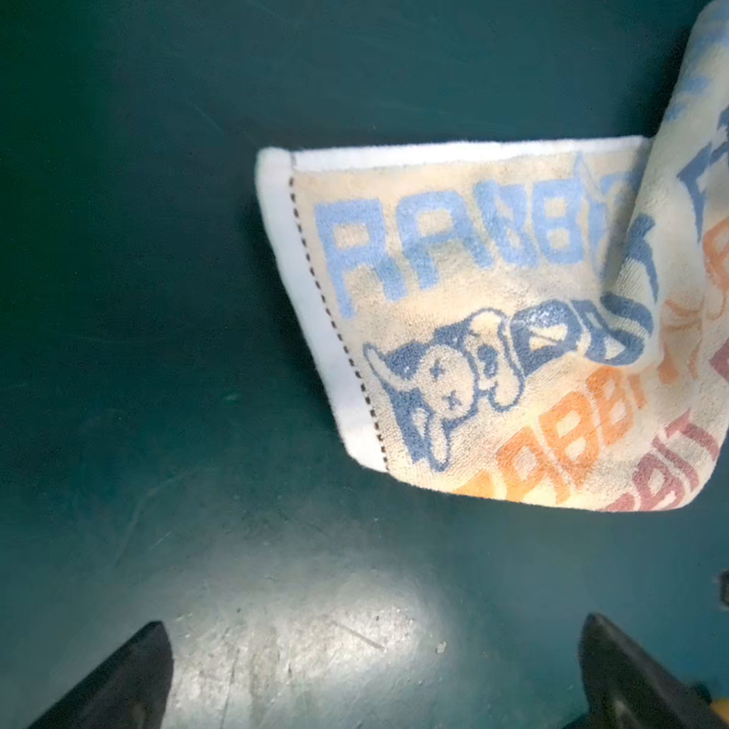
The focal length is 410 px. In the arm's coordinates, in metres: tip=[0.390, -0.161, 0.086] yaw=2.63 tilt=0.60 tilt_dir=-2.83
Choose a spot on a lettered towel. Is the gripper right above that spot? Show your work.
Lettered towel: at (523, 290)
Spot straight below the gripper: (290, 510)
Gap right in the image ≈ 0.106 m
Gap up in the image ≈ 0.086 m
Image right, in the arm's axes = (cos(yaw), sin(yaw)) = (cos(2.63), sin(2.63)) = (-0.872, 0.490)
Image up, in the arm's axes = (-sin(yaw), cos(yaw)) = (-0.490, -0.872)
Move = gap right · image right + gap up · image up = 0.106 · (-0.872, 0.490) + 0.086 · (-0.490, -0.872) = (-0.135, -0.023) m
New position = tip + move = (0.390, -0.161) + (-0.135, -0.023) = (0.255, -0.184) m
Length of the move = √((-0.135)² + (-0.023)²) = 0.137 m
Lined up (within 0.02 m)? 0.137 ≥ 0.02, so no
